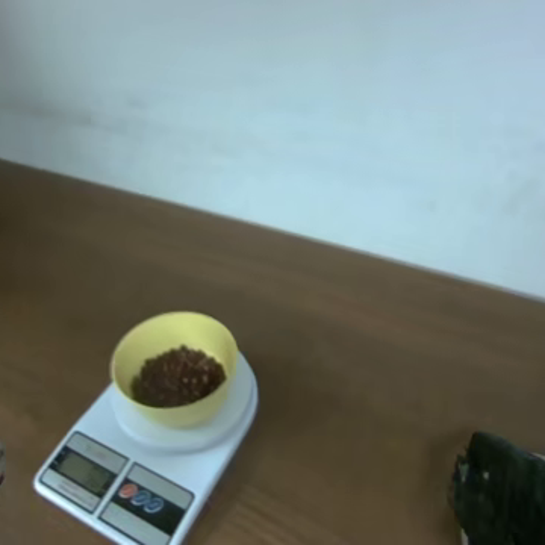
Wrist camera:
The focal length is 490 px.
Of two statements, 'the bowl at (170, 330) is left of the centre' and 'the bowl at (170, 330) is right of the centre', which is true, the second or the first?
The first.

With sorted(objs, key=lambda o: -o.x), would the white scale at (130, 474) appear after or before a detection at the image's centre column?
After.

Which side border of the image, left or right, has less space between it and the bowl at (170, 330)?
Left.

